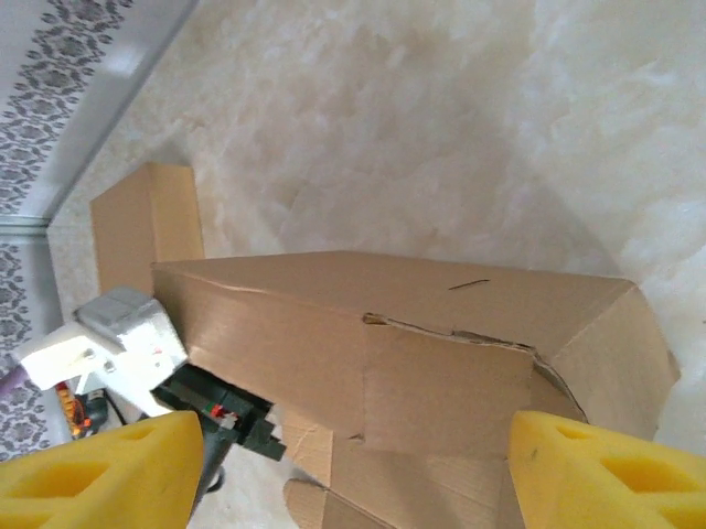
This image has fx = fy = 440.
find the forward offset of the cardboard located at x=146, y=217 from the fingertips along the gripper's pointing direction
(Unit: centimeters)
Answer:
35.1 cm
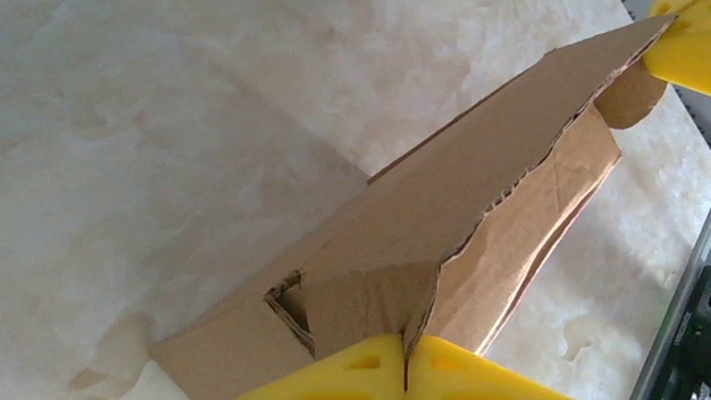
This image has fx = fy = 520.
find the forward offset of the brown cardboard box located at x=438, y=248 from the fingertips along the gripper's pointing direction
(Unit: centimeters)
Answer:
1.4 cm
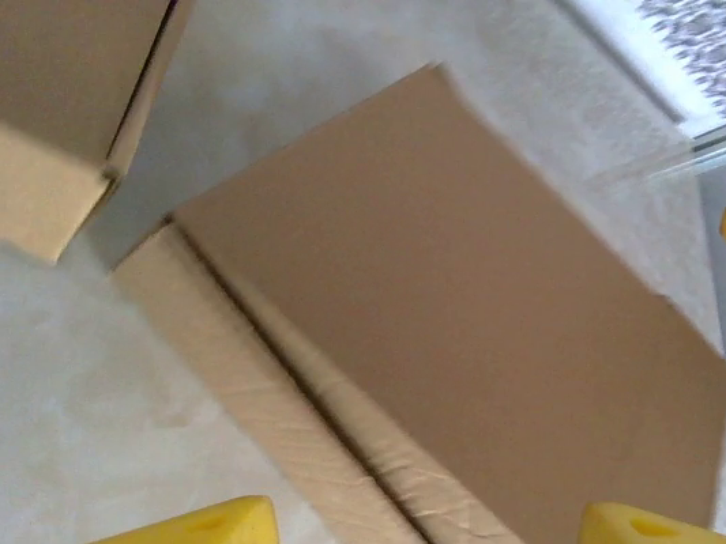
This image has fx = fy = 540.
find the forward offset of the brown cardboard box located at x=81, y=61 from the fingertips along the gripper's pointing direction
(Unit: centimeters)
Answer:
7.2 cm
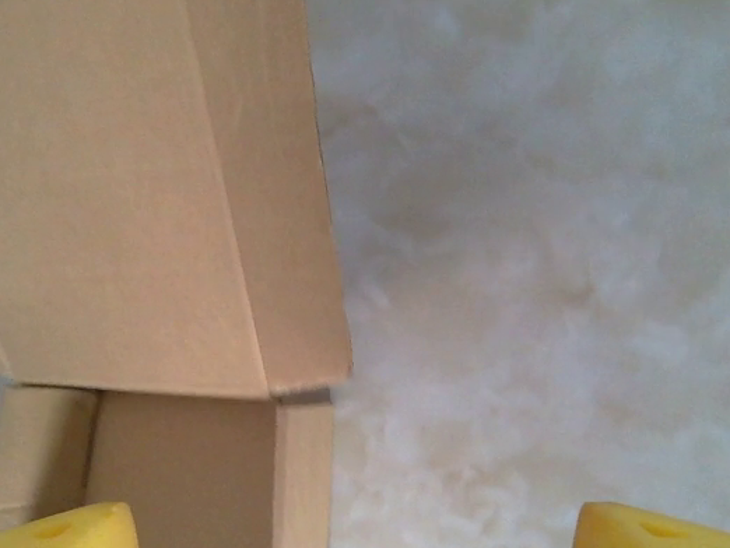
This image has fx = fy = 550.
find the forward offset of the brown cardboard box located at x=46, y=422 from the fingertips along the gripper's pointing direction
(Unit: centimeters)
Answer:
15.7 cm
